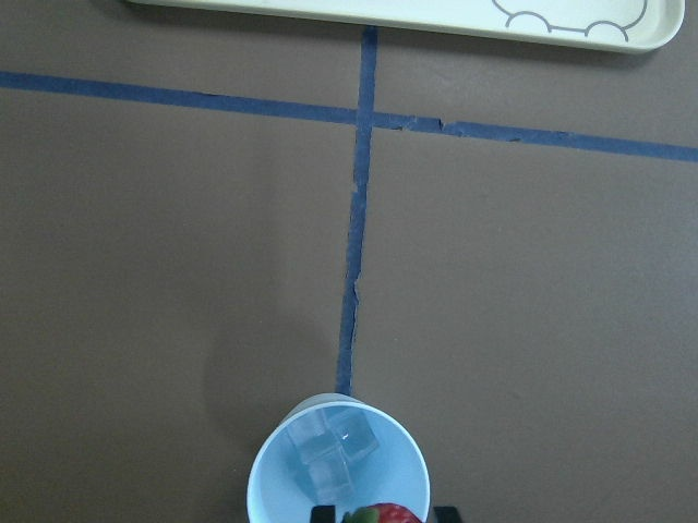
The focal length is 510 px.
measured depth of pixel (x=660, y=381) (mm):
319
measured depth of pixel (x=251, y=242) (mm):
300
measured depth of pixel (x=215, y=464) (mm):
287
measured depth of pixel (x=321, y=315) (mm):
301
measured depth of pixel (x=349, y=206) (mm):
307
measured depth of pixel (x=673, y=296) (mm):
325
